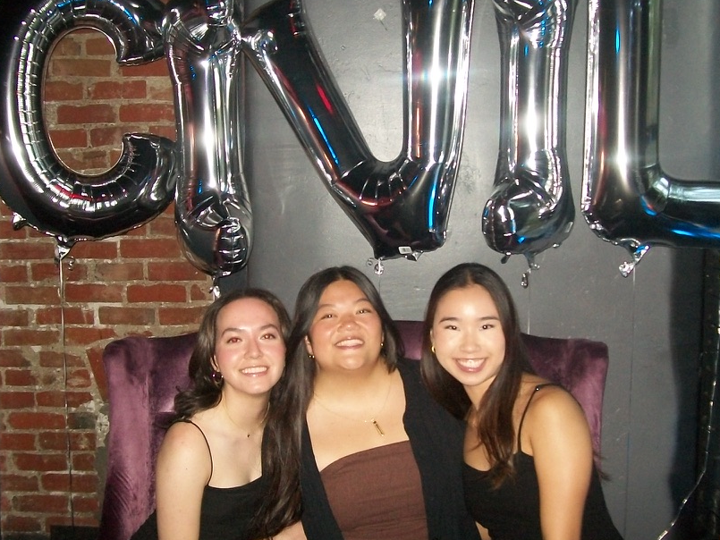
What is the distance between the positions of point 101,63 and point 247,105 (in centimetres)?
52

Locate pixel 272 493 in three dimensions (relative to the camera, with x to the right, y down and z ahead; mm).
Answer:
(-221, 561, 1665)

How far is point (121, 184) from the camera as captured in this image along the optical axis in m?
1.78

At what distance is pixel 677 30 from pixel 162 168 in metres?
1.70

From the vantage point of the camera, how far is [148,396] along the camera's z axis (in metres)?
1.90

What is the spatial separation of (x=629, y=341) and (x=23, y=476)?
7.47 feet

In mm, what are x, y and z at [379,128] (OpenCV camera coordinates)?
(67, -484, 2215)

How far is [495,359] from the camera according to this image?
161 cm

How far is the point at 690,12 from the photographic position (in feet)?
6.90

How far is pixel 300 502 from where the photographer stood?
1.68 metres

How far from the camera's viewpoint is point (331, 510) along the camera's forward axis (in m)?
1.63

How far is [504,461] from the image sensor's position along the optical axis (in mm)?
1572

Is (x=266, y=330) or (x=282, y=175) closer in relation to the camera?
(x=266, y=330)

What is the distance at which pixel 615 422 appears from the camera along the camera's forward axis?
2.31 metres

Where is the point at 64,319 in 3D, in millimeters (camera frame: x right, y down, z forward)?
(-1074, 180, 2387)

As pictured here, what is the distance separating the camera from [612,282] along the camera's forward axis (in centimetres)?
225

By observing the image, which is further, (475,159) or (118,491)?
(475,159)

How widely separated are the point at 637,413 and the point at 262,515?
1377 mm

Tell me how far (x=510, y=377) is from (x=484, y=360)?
0.27ft

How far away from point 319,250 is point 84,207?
0.82m
